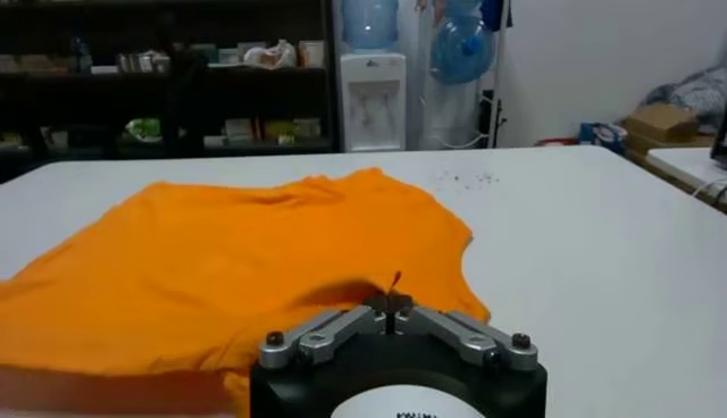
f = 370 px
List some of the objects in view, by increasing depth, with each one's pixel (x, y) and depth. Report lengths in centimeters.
black bookshelf: [192, 101], 135.7 cm
blue water bottle: [462, 50], 156.2 cm
white plastic bag: [283, 55], 167.2 cm
white water dispenser: [374, 86], 172.1 cm
cardboard box: [657, 122], 189.3 cm
cardboard box: [638, 144], 193.1 cm

